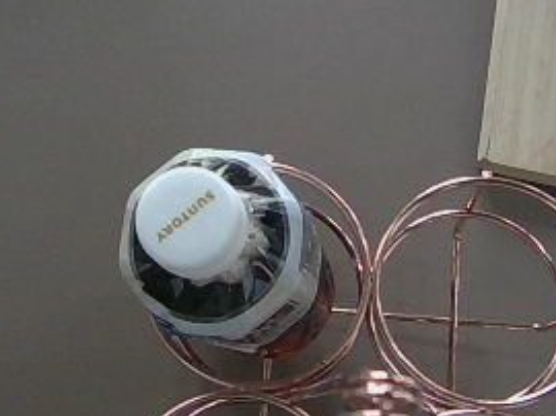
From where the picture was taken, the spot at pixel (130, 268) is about 32.8 cm away.
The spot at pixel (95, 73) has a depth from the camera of 51.0 cm.
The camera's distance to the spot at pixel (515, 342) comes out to 49.4 cm.
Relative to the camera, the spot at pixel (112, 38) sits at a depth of 51.6 cm.
